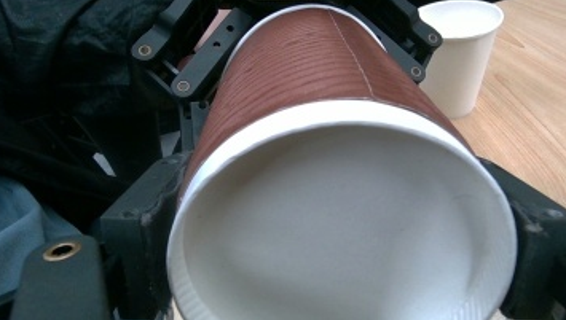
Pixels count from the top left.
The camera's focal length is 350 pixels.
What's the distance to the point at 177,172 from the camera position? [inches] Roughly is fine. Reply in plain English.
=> The point at 177,172 is at a depth of 3 inches.
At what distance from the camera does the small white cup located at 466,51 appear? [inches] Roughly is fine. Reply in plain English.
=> The small white cup located at 466,51 is at a depth of 11 inches.
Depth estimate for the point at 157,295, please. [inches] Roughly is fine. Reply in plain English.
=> The z-distance from the camera to the point at 157,295 is 3 inches.
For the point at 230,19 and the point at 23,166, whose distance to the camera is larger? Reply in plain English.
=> Of the pair the point at 230,19 and the point at 23,166, the one farther out is the point at 23,166.
